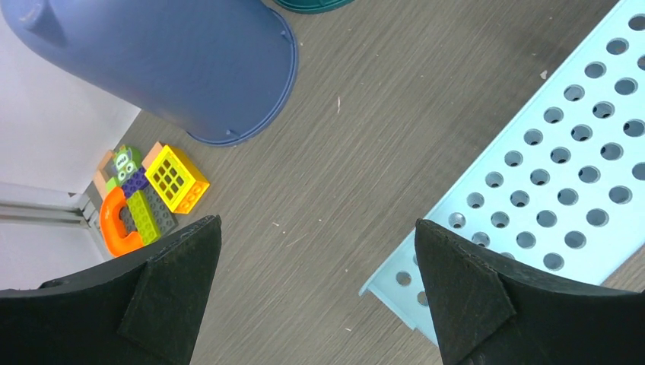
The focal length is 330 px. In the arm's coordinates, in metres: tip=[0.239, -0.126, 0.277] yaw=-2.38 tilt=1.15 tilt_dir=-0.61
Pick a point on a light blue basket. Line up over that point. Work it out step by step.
Light blue basket: at (544, 201)
Going straight down, the gripper lands at: (410, 248)
Gap right in the picture ≈ 0.101 m
Gap up in the picture ≈ 0.013 m
Picture right, in the arm's axes = (cos(yaw), sin(yaw)) = (cos(-2.38), sin(-2.38)) = (-0.724, -0.690)
Picture up, in the arm's axes = (-sin(yaw), cos(yaw)) = (0.690, -0.724)
Move = gap right * picture right + gap up * picture up = 0.101 * (-0.724, -0.690) + 0.013 * (0.690, -0.724) = (-0.064, -0.079) m
New position = tip + move = (0.239, -0.126) + (-0.064, -0.079) = (0.175, -0.205) m
Distance to move = sqrt((-0.064)^2 + (-0.079)^2) = 0.102 m
Lined up to begin with (within 0.02 m)? 0.102 >= 0.02, so no
